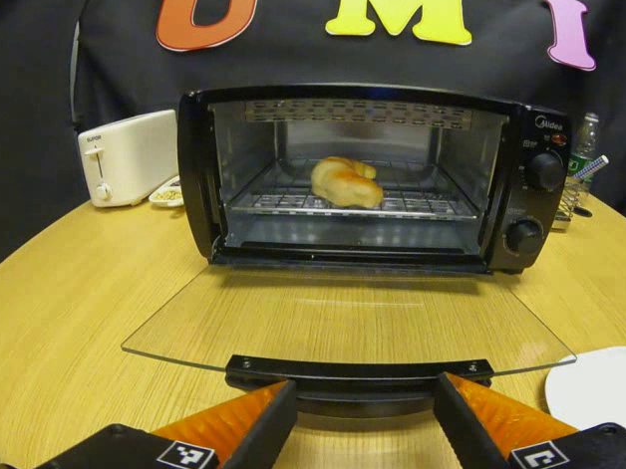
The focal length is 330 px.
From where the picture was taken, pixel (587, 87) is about 0.473 m away.
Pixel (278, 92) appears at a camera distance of 0.208 m.
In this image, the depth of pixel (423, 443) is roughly 0.138 m.
